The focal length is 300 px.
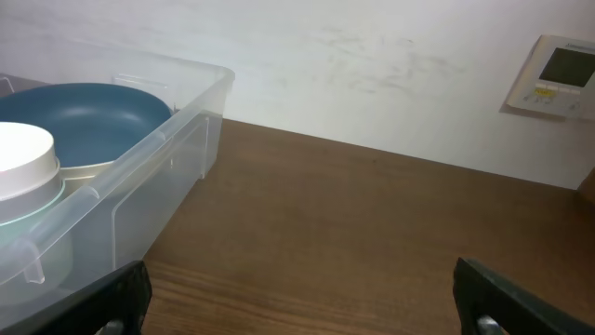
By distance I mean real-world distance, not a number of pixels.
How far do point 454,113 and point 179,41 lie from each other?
21.39 inches

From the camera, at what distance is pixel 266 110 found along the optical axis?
61.7 cm

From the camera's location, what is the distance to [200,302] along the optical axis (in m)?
0.265

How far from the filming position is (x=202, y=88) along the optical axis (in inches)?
17.13

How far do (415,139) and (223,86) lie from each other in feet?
1.329

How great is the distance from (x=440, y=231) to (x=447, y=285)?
3.93 inches

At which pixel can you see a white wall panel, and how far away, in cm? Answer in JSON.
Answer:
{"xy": [553, 69], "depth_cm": 52.1}

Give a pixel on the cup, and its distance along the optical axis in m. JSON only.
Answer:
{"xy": [23, 158], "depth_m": 0.193}

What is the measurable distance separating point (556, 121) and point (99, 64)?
0.793 metres

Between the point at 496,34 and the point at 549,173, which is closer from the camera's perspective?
the point at 496,34

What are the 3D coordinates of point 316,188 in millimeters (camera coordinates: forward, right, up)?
(459, 33, -33)

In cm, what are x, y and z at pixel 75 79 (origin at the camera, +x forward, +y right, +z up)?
(44.3, -32.5, 12.9)

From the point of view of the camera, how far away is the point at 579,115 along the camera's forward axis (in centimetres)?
55.4

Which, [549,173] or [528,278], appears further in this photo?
[549,173]

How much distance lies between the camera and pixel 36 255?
0.136 m

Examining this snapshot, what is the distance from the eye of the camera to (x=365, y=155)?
0.591 meters

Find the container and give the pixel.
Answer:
(168,150)

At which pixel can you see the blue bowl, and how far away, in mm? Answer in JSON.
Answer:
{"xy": [85, 111], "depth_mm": 422}

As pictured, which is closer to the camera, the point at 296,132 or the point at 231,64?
the point at 231,64

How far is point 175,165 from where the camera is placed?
312mm

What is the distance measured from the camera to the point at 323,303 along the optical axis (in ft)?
0.938
